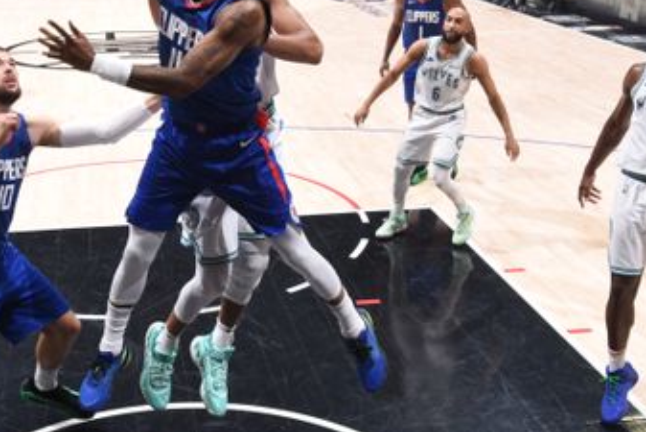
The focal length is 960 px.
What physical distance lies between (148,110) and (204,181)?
15.4 inches

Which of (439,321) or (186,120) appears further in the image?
(439,321)

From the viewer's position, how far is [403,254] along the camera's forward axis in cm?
657

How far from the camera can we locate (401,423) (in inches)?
182

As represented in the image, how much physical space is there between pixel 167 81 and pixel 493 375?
2710mm

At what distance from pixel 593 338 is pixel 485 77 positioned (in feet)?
5.68

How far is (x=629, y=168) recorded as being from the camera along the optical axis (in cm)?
445

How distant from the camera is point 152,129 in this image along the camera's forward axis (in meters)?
9.79

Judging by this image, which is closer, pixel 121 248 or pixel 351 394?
pixel 351 394

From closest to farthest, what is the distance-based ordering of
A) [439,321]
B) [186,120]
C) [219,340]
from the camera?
[186,120] < [219,340] < [439,321]

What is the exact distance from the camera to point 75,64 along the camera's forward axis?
2.66m

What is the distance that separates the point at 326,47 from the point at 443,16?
6478mm

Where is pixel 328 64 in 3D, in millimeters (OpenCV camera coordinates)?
(56, -2008, 12827)

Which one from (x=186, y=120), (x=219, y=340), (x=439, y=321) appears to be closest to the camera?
(x=186, y=120)

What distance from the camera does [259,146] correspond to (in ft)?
12.7

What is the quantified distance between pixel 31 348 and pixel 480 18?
1271 cm

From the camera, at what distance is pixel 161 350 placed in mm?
4344

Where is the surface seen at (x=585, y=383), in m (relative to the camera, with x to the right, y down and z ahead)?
(1.27, 0.82, 5.07)

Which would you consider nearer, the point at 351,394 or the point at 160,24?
the point at 160,24

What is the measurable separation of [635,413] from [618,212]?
1.00 meters

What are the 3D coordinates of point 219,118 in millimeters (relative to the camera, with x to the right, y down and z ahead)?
(-403, -379, 3700)

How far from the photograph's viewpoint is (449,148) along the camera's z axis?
6474 mm

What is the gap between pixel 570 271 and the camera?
648 centimetres
